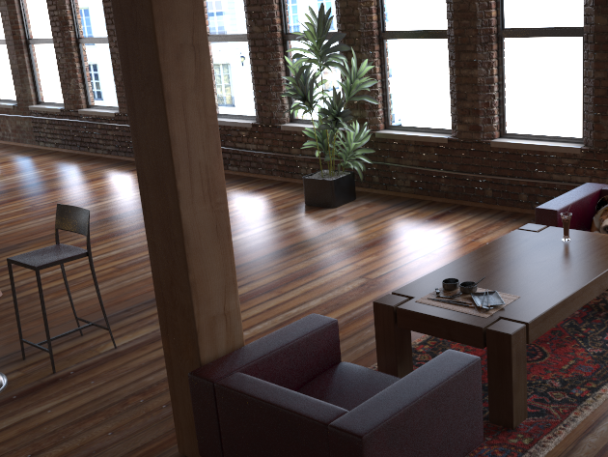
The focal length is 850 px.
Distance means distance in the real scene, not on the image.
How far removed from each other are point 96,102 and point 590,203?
28.8 feet

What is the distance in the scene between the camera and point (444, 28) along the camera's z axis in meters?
8.56

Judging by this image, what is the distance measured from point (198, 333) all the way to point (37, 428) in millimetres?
1438

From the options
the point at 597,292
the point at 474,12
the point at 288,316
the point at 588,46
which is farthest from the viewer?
the point at 474,12

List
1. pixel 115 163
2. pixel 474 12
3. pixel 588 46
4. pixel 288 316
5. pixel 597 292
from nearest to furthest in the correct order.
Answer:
pixel 597 292 < pixel 288 316 < pixel 588 46 < pixel 474 12 < pixel 115 163

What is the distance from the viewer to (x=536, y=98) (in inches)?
315

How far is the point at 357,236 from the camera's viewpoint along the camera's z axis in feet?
26.1

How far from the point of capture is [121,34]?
3897 millimetres

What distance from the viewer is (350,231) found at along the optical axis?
8144 mm

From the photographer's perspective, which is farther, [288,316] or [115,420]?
[288,316]

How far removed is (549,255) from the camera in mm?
5277

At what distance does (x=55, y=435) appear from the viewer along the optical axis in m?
4.84

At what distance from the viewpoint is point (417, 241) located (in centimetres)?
765

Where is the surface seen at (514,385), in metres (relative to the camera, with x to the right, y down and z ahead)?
(1.07, 0.80, 4.29)

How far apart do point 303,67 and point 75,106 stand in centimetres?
588

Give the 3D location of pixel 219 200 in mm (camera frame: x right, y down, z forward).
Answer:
(-399, -133, 4108)

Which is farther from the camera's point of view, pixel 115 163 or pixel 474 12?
pixel 115 163

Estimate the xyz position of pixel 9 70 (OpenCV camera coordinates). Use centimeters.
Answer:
(-494, -266, 1479)

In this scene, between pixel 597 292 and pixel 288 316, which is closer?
pixel 597 292

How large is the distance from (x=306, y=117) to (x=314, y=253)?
9.99 feet

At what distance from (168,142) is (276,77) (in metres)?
6.50

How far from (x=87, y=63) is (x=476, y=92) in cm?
700

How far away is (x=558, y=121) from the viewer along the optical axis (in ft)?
25.9
